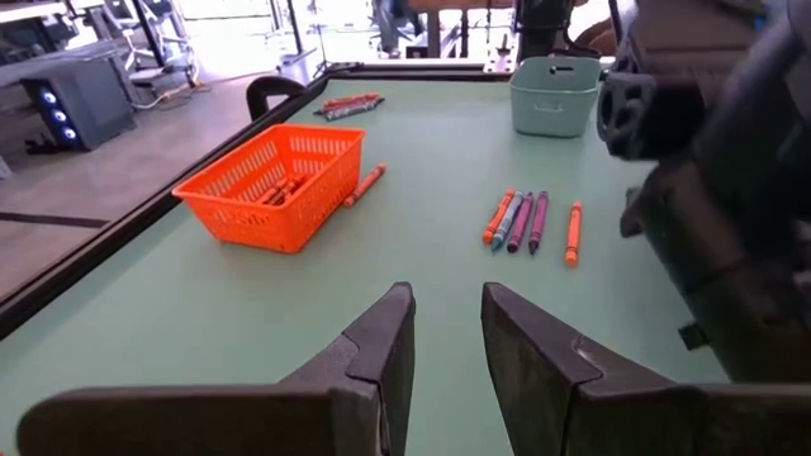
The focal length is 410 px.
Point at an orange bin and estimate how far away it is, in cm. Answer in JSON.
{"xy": [294, 150], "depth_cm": 44.5}
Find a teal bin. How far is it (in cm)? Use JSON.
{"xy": [536, 96], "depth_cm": 47.6}
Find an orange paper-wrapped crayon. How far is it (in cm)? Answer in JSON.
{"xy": [573, 242], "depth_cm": 32.1}
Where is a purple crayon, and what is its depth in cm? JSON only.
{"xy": [525, 209], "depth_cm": 36.5}
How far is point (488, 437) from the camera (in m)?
0.205
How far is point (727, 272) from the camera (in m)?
0.151
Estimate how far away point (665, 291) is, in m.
0.278
